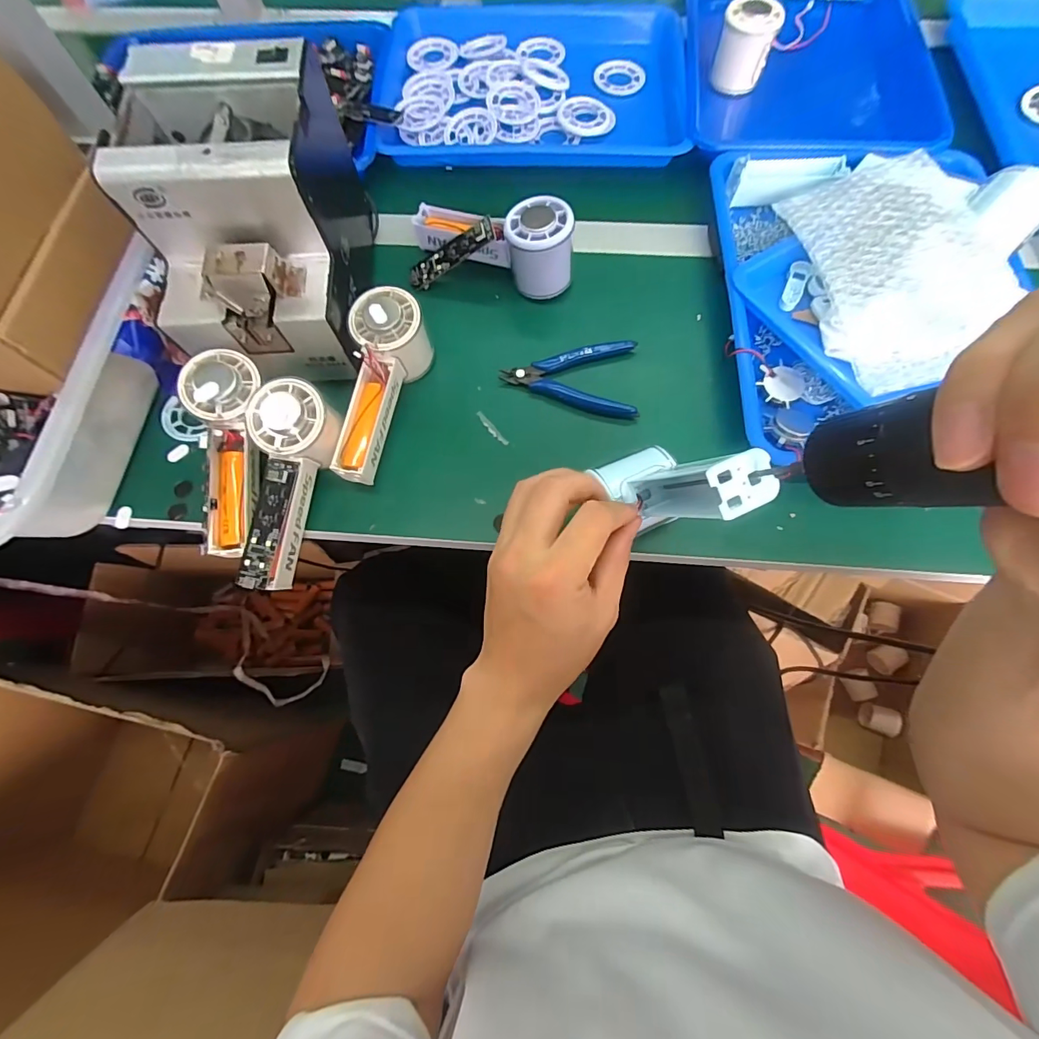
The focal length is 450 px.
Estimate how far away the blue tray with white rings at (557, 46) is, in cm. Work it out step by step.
Endpoints: (373, 89), (689, 89)
Physical span ~ 36.4 cm
Span in pixels = 689 - 373 = 316 px
Distance = focal length * physical span / span in pixels = 450 * 36.4 / 316 = 51.8 cm
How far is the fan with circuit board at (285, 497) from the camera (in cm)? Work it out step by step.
Endpoints: (294, 378), (282, 590)
Physical span ~ 15.8 cm
Span in pixels = sqrt((294 - 282)**2 + (590 - 378)**2) = 212 px
Distance = focal length * physical span / span in pixels = 450 * 15.8 / 212 = 33.5 cm
